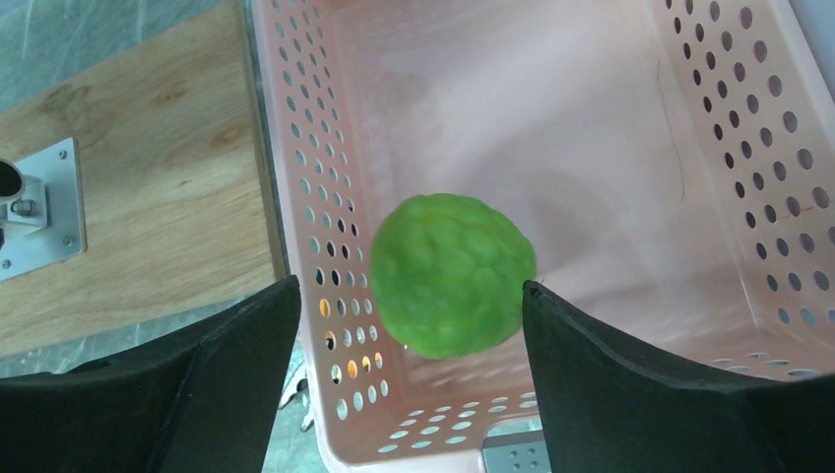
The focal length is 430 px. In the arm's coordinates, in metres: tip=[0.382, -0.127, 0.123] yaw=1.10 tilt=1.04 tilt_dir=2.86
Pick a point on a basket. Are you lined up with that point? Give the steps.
Basket: at (627, 118)
Spot straight below the gripper: (428, 288)
Offset right in the image ≈ 0.089 m
Offset up in the image ≈ 0.094 m
Image right, in the arm's axes = (cos(yaw), sin(yaw)) = (cos(1.10), sin(1.10)) = (0.454, 0.891)
Image up, in the arm's axes = (-sin(yaw), cos(yaw)) = (-0.891, 0.454)
Move = offset right × image right + offset up × image up = 0.089 × (0.454, 0.891) + 0.094 × (-0.891, 0.454) = (-0.043, 0.122) m
Goal = tip + move = (0.382, -0.127) + (-0.043, 0.122) = (0.339, -0.005) m
Length of the move = √((-0.043)² + 0.122²) = 0.129 m
Lined up (within 0.02 m)? 0.129 ≥ 0.02, so no
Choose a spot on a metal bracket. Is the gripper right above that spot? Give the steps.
Metal bracket: at (41, 217)
Spot straight below the gripper: (428, 288)
Offset right in the image ≈ -0.351 m
Offset up in the image ≈ 0.059 m
Image right, in the arm's axes = (cos(yaw), sin(yaw)) = (cos(1.10), sin(1.10)) = (0.454, 0.891)
Image up, in the arm's axes = (-sin(yaw), cos(yaw)) = (-0.891, 0.454)
Move = offset right × image right + offset up × image up = -0.351 × (0.454, 0.891) + 0.059 × (-0.891, 0.454) = (-0.212, -0.286) m
Goal = tip + move = (0.382, -0.127) + (-0.212, -0.286) = (0.170, -0.413) m
Length of the move = √((-0.212)² + (-0.286)²) = 0.356 m
Lined up (within 0.02 m)? 0.356 ≥ 0.02, so no
